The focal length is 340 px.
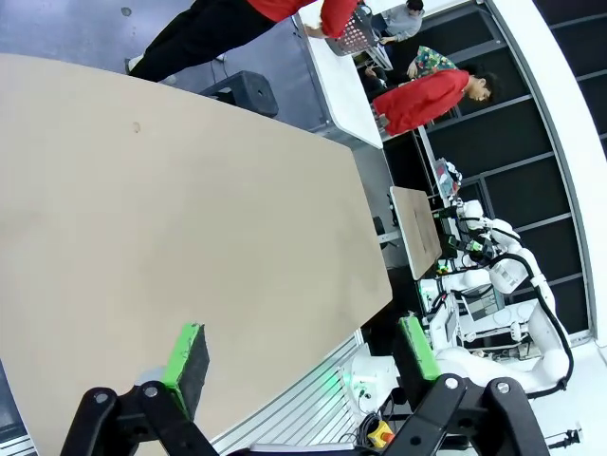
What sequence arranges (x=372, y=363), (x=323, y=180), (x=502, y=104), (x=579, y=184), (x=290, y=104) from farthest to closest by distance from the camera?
(x=502, y=104) > (x=579, y=184) > (x=290, y=104) > (x=372, y=363) > (x=323, y=180)

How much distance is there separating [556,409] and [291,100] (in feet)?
13.695

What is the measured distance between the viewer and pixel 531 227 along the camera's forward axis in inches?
158.49

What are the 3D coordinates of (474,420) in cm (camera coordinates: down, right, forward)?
(6.3, 5.8, 9.4)

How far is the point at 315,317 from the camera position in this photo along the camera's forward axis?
77.3 cm

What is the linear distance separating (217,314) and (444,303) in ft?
7.255

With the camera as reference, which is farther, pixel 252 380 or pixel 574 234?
pixel 574 234

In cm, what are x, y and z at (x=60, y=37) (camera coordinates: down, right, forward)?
(-93.5, -116.1, 115.5)

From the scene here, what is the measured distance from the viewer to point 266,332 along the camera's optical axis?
62.3cm

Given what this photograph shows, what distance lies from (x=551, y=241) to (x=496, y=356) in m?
1.807

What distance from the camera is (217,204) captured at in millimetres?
603

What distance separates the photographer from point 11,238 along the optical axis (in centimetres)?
29.0

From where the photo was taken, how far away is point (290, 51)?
2583 mm

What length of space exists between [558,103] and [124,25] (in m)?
4.872

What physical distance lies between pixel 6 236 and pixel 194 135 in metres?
0.384

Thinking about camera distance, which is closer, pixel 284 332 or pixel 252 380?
pixel 252 380

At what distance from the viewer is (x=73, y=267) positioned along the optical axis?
0.355 meters

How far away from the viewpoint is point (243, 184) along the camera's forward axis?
679 millimetres

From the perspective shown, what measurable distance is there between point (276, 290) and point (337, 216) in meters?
0.399

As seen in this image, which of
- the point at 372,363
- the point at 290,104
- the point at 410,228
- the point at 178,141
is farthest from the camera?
the point at 290,104

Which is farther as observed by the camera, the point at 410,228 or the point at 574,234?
the point at 574,234

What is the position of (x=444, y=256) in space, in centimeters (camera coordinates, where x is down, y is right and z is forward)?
(22.0, 137.4, 314.6)

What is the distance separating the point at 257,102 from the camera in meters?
1.692
